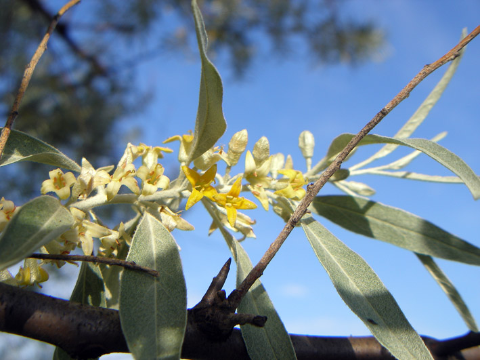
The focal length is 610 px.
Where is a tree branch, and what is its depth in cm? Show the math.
Position in the image: (95, 260)
Edge pixels: (27, 256), (157, 271)
Size in the image = sqrt((157 - 27)^2 + (271 - 256)^2) = 131 px
Actual size: about 2.7 cm
Depth = focal length * actual size / size in the image = 610 * 2.7 / 131 = 12.6 cm
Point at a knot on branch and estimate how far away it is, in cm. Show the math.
Position in the image: (219, 311)
Edge pixels: (212, 280), (227, 337)
Size in the image = sqrt((227 - 212)^2 + (337 - 280)^2) = 59 px
Actual size: about 1.2 cm
Depth = focal length * actual size / size in the image = 610 * 1.2 / 59 = 12.4 cm
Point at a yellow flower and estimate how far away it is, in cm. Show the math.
Position in the image: (233, 201)
Edge pixels: (232, 226), (238, 177)
Size in the image = sqrt((238 - 232)^2 + (226 - 177)^2) = 49 px
Actual size: about 1.1 cm
Depth = focal length * actual size / size in the image = 610 * 1.1 / 49 = 13.7 cm
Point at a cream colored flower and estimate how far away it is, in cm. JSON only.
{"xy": [84, 232], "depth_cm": 13.5}
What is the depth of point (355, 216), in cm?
17.2
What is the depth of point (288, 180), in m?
0.15
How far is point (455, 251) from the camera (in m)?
0.16
